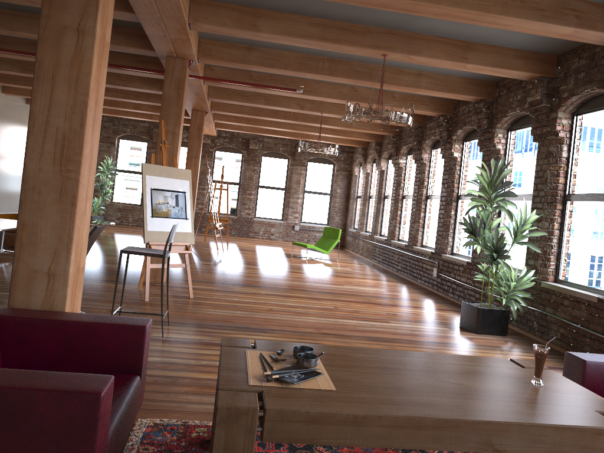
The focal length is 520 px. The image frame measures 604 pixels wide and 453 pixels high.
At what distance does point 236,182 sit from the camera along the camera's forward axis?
16576 mm

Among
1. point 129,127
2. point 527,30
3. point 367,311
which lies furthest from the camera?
point 129,127

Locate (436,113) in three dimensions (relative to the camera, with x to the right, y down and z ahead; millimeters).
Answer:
(2355, -1558, 9169)

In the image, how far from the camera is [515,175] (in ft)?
24.2

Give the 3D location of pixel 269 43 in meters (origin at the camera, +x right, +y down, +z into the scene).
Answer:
(-0.43, -2.14, 7.03)

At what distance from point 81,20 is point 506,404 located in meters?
2.75

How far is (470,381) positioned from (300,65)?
5.69 meters

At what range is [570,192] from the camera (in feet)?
20.0

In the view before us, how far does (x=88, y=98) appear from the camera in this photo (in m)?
2.76

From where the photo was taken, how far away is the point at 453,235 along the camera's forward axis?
9.06m

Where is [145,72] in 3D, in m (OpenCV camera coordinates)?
(-2.54, -2.10, 8.48)

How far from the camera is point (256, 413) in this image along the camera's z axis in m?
1.84

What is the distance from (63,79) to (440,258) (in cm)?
755

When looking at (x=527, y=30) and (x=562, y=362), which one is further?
(x=562, y=362)

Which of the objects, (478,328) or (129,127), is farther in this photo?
(129,127)

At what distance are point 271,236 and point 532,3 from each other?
1262cm

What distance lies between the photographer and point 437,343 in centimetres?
541

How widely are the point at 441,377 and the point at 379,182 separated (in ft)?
37.0

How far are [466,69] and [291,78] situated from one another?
3308 millimetres

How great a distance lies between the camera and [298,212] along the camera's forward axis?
16.7 meters

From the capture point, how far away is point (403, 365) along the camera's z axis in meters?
2.55

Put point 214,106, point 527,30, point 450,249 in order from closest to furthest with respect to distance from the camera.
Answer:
point 527,30, point 450,249, point 214,106

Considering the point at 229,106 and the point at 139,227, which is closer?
the point at 229,106
